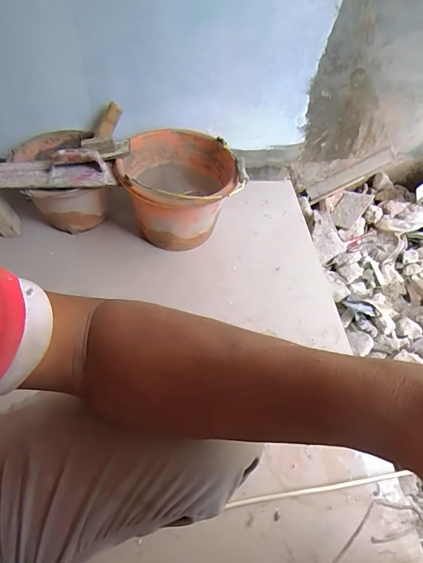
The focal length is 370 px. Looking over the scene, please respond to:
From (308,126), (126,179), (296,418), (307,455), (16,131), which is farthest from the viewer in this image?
(16,131)

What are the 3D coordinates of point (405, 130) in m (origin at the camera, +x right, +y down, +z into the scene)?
(0.564, -0.439, 1.073)

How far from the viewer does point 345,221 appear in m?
1.131

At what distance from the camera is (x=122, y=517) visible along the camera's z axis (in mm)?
298

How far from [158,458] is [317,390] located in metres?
0.168

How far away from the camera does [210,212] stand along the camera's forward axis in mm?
854

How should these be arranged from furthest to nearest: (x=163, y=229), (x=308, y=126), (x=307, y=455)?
(x=308, y=126)
(x=163, y=229)
(x=307, y=455)

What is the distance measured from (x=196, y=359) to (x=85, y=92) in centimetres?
100.7

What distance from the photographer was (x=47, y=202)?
0.822 m

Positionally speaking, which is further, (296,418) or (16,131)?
(16,131)

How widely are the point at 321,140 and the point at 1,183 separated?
83.4cm

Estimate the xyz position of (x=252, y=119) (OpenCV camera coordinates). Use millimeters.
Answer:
(111, -437, 997)

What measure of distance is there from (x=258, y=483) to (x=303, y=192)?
0.897 meters

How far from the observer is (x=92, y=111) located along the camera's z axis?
1075 millimetres

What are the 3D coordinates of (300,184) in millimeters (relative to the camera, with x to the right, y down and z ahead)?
(288, -313, 1197)

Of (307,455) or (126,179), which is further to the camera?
(126,179)

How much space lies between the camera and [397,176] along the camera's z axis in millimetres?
1196

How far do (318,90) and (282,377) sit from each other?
0.974m

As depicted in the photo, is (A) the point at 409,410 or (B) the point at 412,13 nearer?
(A) the point at 409,410

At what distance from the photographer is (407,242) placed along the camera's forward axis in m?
1.102

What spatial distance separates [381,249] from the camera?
107.6cm

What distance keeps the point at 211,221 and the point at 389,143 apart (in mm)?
623

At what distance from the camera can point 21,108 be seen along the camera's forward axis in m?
1.089
